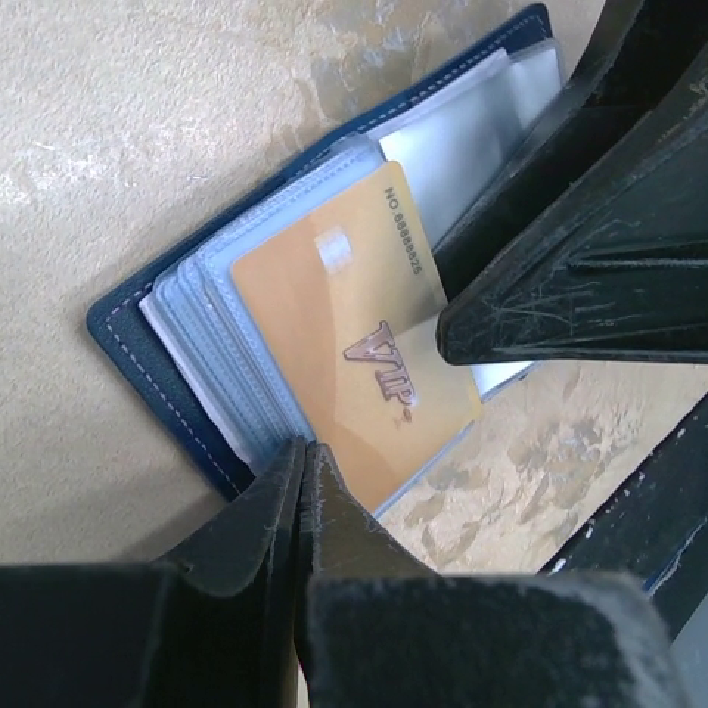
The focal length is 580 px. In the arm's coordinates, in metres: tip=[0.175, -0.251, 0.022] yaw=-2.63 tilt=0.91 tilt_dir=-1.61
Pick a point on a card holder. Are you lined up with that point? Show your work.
Card holder: at (118, 328)
Spot straight below the gripper: (282, 444)
Offset right in the picture ≈ -0.044 m
Offset up in the picture ≈ 0.033 m
Picture right, in the arm's axes = (cos(yaw), sin(yaw)) = (cos(-2.63), sin(-2.63)) = (-0.872, -0.490)
Picture up, in the arm's axes = (-sin(yaw), cos(yaw)) = (0.490, -0.872)
Move = offset right * picture right + offset up * picture up = -0.044 * (-0.872, -0.490) + 0.033 * (0.490, -0.872) = (0.055, -0.007) m
New position = tip + move = (0.175, -0.251) + (0.055, -0.007) = (0.230, -0.258) m
Length of the move = sqrt(0.055^2 + (-0.007)^2) = 0.055 m
Lined up (within 0.02 m)? 0.055 >= 0.02, so no
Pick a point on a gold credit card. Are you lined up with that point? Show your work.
Gold credit card: at (342, 294)
Spot straight below the gripper: (282, 444)
Offset right in the picture ≈ 0.006 m
Offset up in the picture ≈ 0.040 m
Picture right, in the arm's axes = (cos(yaw), sin(yaw)) = (cos(-2.63), sin(-2.63)) = (-0.872, -0.490)
Picture up, in the arm's axes = (-sin(yaw), cos(yaw)) = (0.490, -0.872)
Move = offset right * picture right + offset up * picture up = 0.006 * (-0.872, -0.490) + 0.040 * (0.490, -0.872) = (0.014, -0.038) m
New position = tip + move = (0.175, -0.251) + (0.014, -0.038) = (0.189, -0.289) m
Length of the move = sqrt(0.014^2 + (-0.038)^2) = 0.040 m
Lined up (within 0.02 m)? 0.040 >= 0.02, so no
